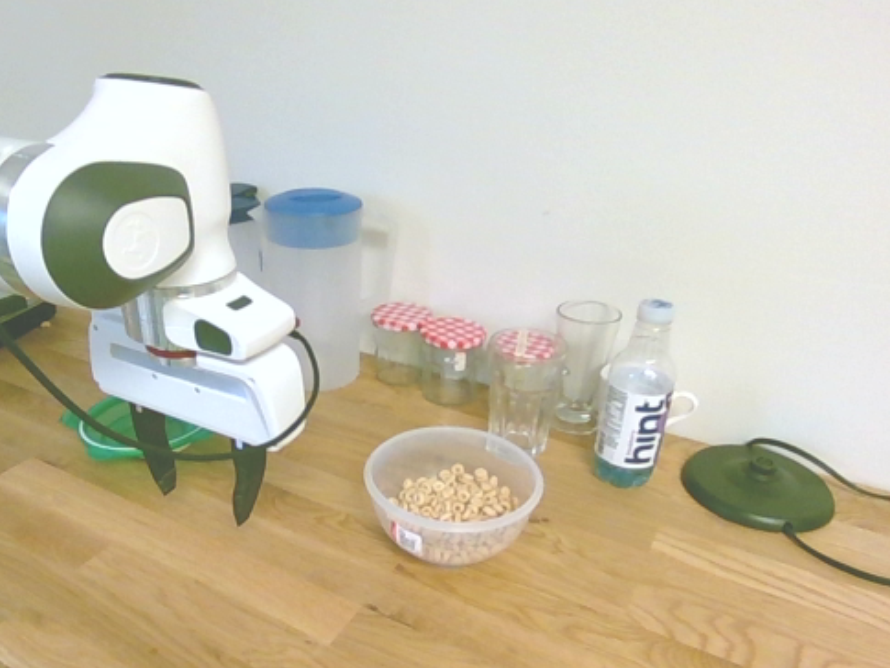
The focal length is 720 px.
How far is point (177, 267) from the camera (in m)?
0.459
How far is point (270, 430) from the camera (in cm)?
53.9
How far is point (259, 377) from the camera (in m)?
0.514
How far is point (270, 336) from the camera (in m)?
0.517
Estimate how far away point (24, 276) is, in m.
0.419
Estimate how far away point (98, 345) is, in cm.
60.3
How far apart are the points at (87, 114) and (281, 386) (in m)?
0.214
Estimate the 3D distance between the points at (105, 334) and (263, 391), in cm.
16.5
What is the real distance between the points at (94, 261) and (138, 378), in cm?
20.0
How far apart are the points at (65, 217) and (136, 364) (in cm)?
20.8
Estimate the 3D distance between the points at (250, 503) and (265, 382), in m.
0.146
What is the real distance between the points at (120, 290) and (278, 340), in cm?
13.0
